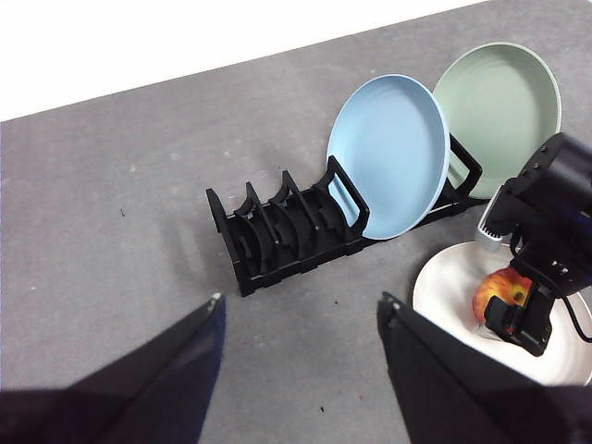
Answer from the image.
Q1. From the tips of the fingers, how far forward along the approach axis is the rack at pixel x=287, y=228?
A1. roughly 41.9 cm

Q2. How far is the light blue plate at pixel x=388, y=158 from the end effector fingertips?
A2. roughly 44.0 cm

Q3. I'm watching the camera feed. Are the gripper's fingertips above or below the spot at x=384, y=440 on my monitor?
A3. above

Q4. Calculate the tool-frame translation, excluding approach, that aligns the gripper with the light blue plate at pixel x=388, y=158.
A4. 10.8 cm to the right and 4.0 cm down

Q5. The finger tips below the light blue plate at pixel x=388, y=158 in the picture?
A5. yes

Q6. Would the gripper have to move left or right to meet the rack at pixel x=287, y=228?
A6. left

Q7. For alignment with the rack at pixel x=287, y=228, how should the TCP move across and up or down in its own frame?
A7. 2.3 cm to the left and 13.2 cm down

